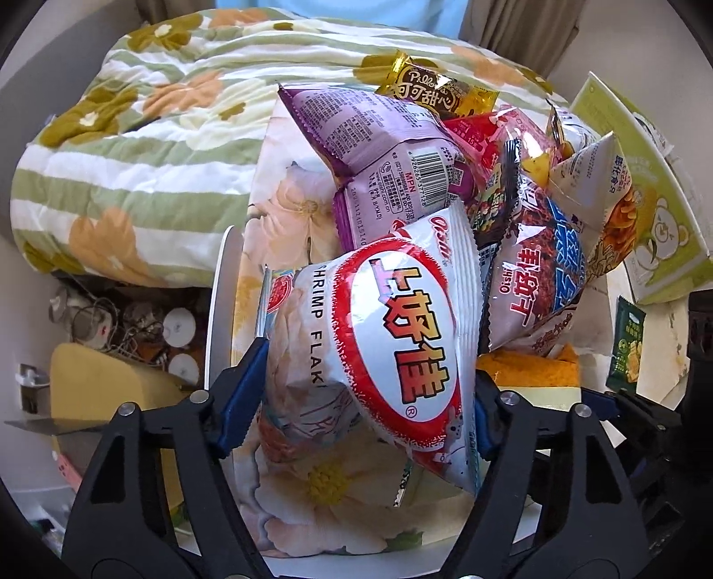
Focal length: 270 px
(1) Check whether the spot at (184,141) lies at a greater depth than the spot at (284,211).
Solution: Yes.
(2) What's the straight distance from the spot at (284,211) over to the spot at (322,422)?
Solution: 0.140 metres.
(3) Depth to the spot at (428,185), please.
Solution: 0.129 metres.
(4) Depth of the spot at (546,246) minus depth of the spot at (333,358)?
Solution: 0.022 metres.
(5) In this photo, does the spot at (480,275) lie less than 0.06 metres from the point the shot was taken from?
Solution: No.
(6) is the camera less than 0.04 metres away from the spot at (322,422)
Solution: No.
